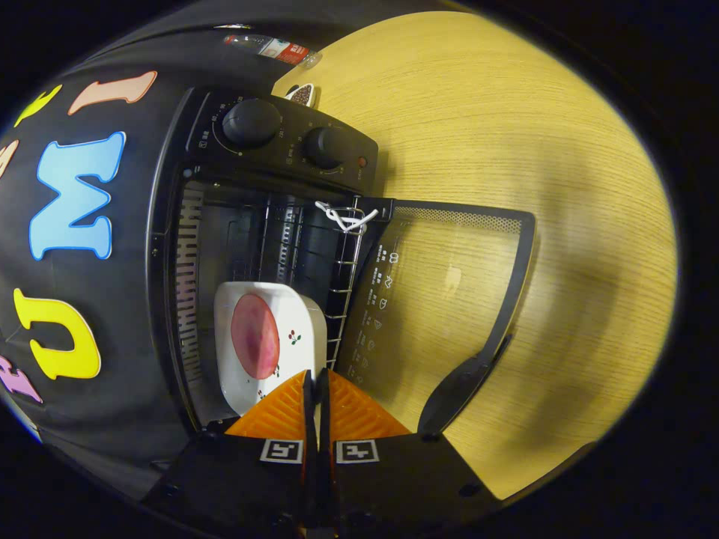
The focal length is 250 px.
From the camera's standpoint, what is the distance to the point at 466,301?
0.582 ft

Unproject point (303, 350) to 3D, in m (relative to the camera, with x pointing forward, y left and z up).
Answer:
(0.145, 0.034, -0.059)

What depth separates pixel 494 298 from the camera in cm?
16.2

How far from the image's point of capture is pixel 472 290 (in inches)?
6.83

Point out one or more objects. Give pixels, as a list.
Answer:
- wire rack (346, 291)
- plate (302, 329)
- wooden table (511, 112)

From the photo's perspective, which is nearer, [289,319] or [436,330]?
[289,319]

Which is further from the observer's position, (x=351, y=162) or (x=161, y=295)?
(x=351, y=162)

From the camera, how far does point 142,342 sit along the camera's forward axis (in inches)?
16.84

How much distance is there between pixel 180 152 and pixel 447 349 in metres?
0.246

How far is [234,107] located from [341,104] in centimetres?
22.7

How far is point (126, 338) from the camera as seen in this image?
393mm

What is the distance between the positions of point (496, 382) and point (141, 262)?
0.696 meters

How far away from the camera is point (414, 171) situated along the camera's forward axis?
205 mm

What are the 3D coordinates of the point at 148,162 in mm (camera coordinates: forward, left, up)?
(372, 492, 314)

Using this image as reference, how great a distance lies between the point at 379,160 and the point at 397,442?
0.843 feet

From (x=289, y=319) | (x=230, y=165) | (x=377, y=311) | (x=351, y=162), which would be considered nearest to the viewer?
(x=230, y=165)

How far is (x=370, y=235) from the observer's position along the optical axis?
192 mm

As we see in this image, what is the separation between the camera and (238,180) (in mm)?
133
